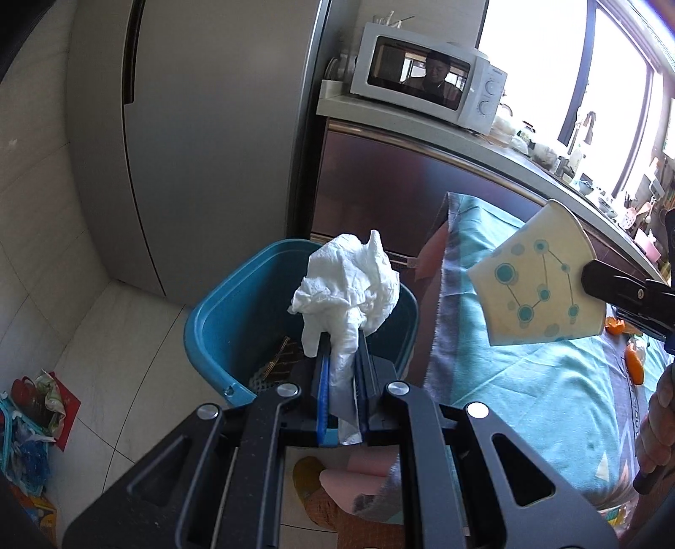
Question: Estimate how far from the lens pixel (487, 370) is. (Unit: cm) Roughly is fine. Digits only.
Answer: 16

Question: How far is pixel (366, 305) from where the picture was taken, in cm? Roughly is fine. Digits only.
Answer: 13

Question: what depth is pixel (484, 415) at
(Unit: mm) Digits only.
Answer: 60

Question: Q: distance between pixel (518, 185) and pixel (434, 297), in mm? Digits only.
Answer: 509

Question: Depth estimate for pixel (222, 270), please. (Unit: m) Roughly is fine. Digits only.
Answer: 0.75

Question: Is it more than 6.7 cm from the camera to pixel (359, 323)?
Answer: Yes.

